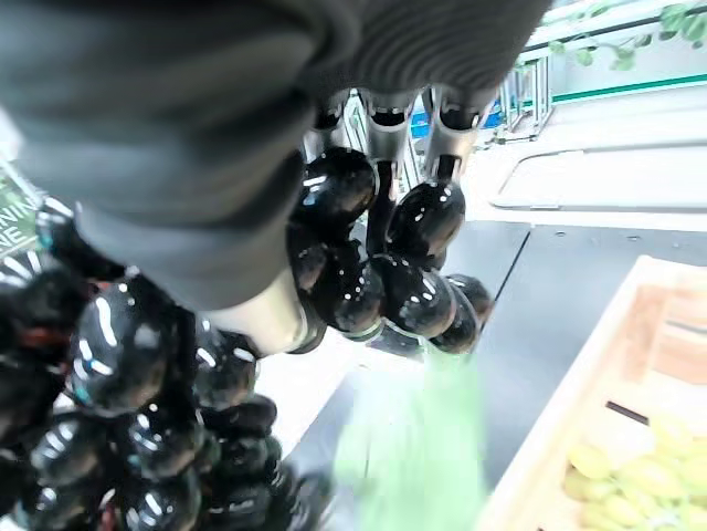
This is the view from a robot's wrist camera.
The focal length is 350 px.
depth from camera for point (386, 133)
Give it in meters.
0.131 m
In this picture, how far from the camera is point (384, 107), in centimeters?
12.2 cm
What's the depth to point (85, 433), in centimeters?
9.8 cm
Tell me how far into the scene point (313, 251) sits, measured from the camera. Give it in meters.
0.103 m
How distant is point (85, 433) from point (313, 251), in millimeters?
82 mm
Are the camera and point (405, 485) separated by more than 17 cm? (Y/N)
Y
